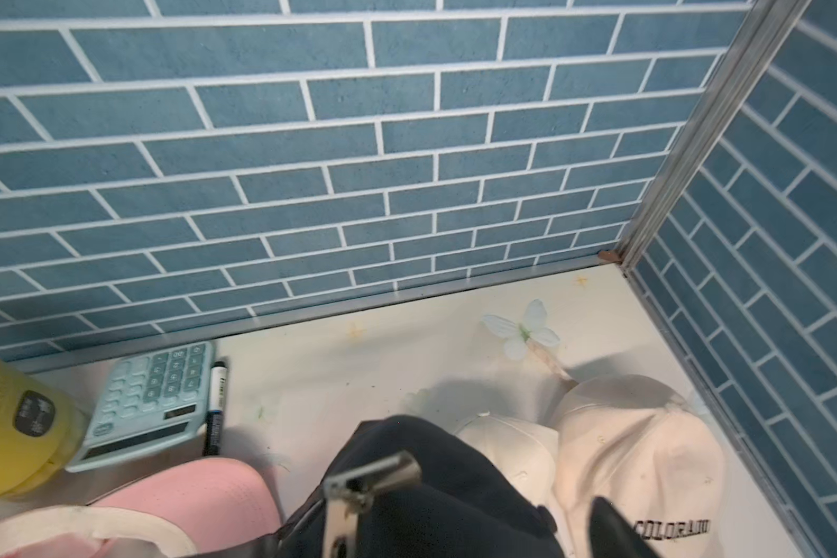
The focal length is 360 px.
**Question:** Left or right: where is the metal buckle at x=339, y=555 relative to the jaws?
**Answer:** left

